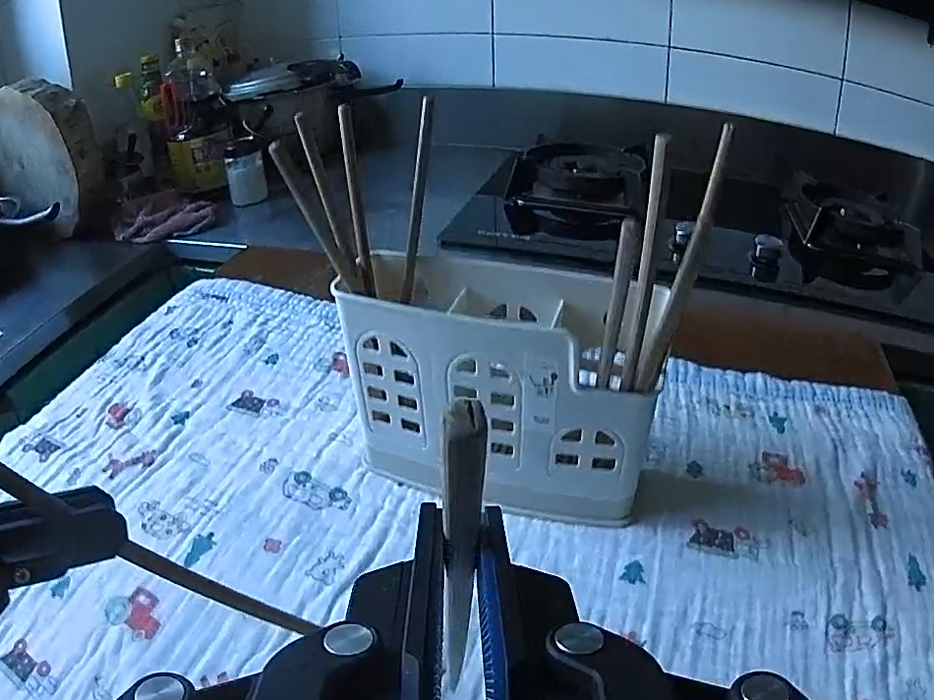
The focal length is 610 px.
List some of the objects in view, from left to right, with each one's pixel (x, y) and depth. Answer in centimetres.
1. pink cloth: [162, 215], 86.3 cm
2. metal cooking pot: [265, 102], 100.7 cm
3. white plastic utensil holder: [522, 341], 31.4 cm

